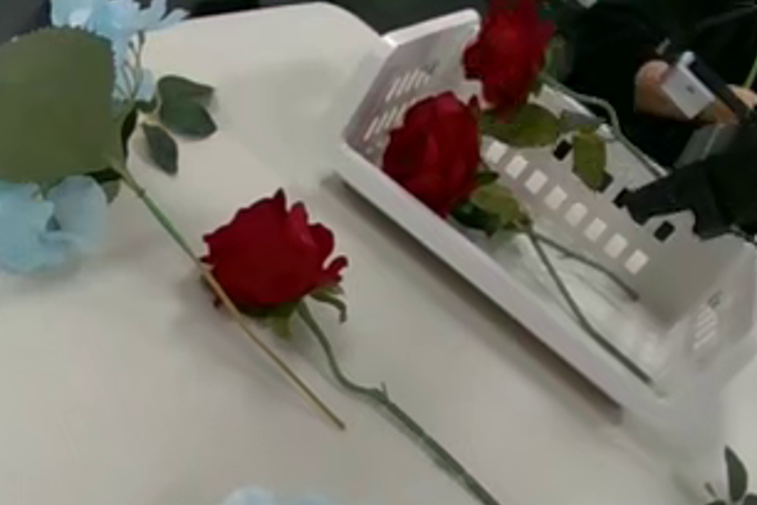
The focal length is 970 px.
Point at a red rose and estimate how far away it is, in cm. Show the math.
Pixel: (436, 154)
Edges: (401, 120), (475, 173)
Span in pixels = √((475 − 401)² + (173 − 120)²) = 91 px
Physical span ≈ 7.7 cm
Depth = focal length × physical span ÷ span in pixels = 970 × 7.7 ÷ 91 = 82.1 cm
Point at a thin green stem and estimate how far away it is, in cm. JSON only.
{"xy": [382, 402], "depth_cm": 61.3}
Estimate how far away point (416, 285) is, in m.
0.74
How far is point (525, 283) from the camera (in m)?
0.83
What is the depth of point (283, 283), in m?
0.57
